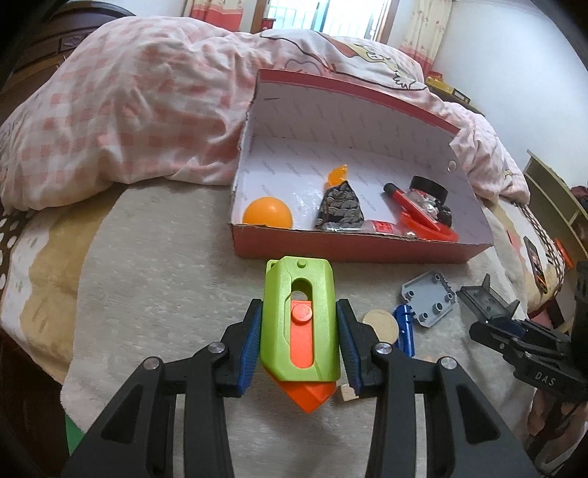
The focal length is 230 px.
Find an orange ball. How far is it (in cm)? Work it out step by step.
Position in the image: (267, 215)
Opposite edges: (245, 208), (291, 214)
Apparent size = √((291 − 245)² + (214 − 208)²) = 46 px
Real size ≈ 3.5 cm
Distance = focal length × real size ÷ apparent size = 230 × 3.5 ÷ 46 = 17.5 cm
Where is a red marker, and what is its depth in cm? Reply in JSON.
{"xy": [404, 199], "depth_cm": 22.2}
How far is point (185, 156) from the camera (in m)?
0.21
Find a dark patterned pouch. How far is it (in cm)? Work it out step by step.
Position in the image: (340, 210)
Opposite edges: (335, 186), (339, 223)
Apparent size = √((339 − 335)² + (223 − 186)²) = 37 px
Real size ≈ 3.2 cm
Distance = focal length × real size ÷ apparent size = 230 × 3.2 ÷ 37 = 19.9 cm
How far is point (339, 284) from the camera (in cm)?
17.7
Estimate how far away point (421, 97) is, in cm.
25.7
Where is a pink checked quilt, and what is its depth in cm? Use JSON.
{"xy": [129, 110], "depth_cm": 15.4}
